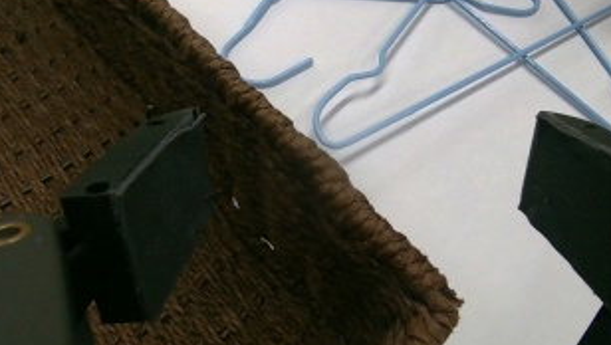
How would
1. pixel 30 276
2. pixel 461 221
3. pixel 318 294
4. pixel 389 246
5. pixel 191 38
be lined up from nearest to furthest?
1. pixel 30 276
2. pixel 389 246
3. pixel 191 38
4. pixel 318 294
5. pixel 461 221

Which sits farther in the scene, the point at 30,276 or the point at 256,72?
the point at 256,72

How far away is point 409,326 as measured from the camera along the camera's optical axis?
10.0 centimetres

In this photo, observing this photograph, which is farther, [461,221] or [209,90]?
[461,221]

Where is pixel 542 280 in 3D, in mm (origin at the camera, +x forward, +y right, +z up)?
(229, 133, -61)

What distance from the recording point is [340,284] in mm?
154

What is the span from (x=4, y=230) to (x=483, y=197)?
239mm

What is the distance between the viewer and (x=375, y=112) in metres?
0.282

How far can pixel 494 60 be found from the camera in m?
0.314

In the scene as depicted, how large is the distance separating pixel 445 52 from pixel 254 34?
14.0 centimetres

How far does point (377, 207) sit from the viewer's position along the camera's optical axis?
0.247m

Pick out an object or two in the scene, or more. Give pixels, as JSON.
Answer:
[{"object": "hangers", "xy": [477, 36]}]

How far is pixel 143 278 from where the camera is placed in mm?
80

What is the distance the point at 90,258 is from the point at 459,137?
0.245m

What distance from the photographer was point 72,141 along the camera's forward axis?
25.5 centimetres

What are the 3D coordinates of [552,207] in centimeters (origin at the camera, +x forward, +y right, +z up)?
(9.2, 5.5, -0.8)

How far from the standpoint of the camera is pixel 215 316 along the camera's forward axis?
0.686 ft

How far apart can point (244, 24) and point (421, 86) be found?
133mm
